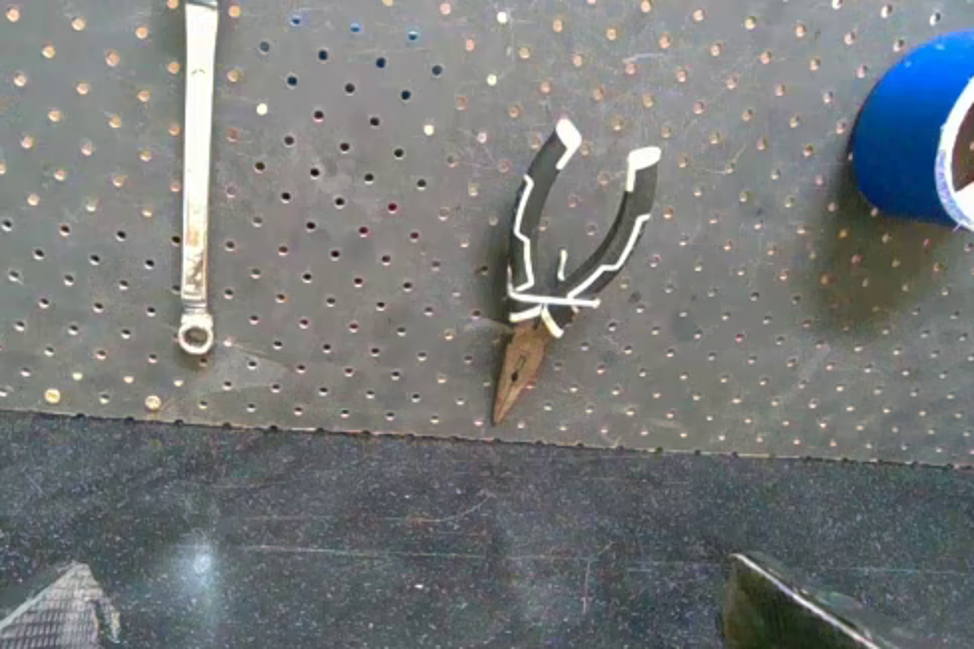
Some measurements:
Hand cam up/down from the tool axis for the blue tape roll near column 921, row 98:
up
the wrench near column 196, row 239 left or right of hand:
left
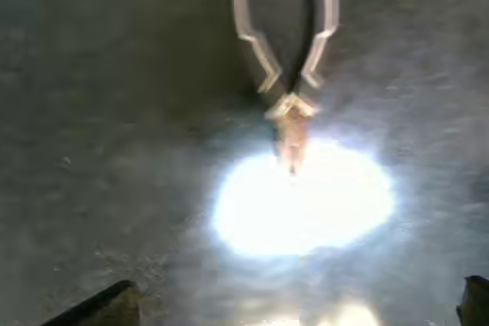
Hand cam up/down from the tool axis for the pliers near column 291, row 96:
up
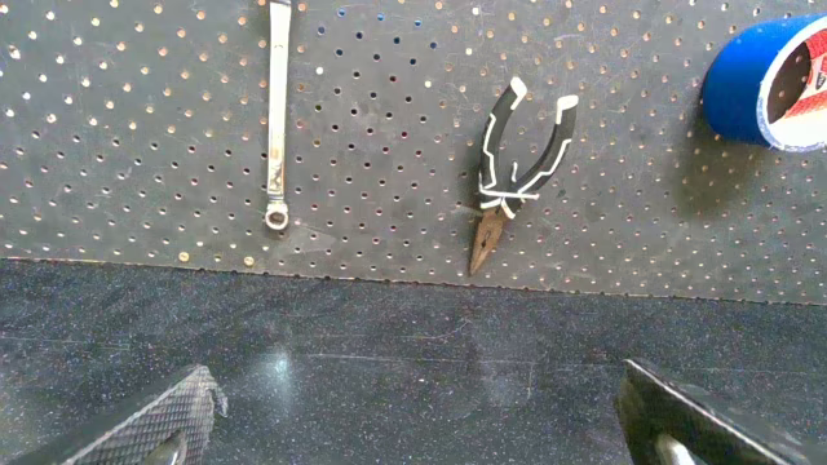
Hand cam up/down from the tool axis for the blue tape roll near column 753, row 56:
up
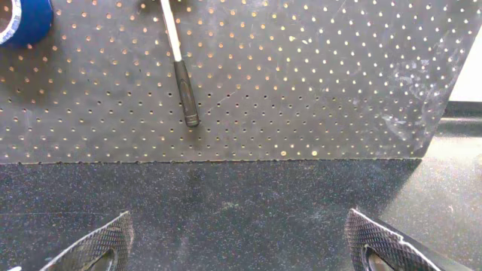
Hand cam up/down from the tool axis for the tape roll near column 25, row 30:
up
